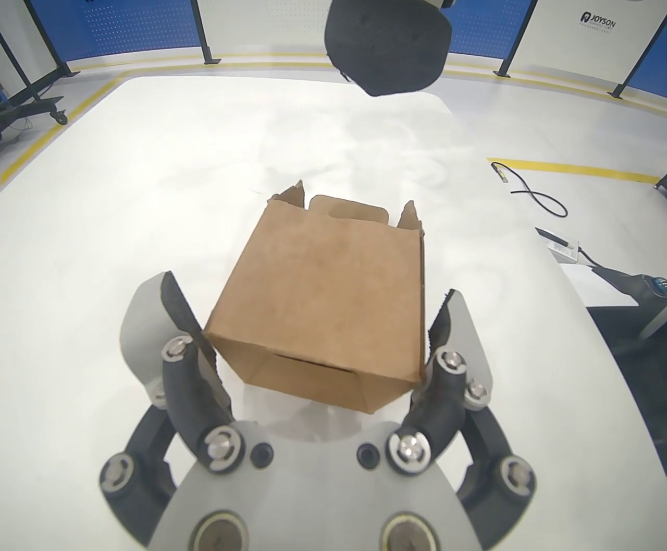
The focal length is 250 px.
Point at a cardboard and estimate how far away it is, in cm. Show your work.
Location: (318, 312)
Opposite edges: (233, 271), (422, 314)
Size in pixels = √((422 - 233)² + (314 - 271)²) = 194 px
Physical size ≈ 8.7 cm
Depth = focal length × physical size / size in pixels = 250 × 8.7 / 194 = 11.2 cm
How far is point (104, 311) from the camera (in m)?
0.175
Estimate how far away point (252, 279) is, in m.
0.114
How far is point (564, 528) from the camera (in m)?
0.113
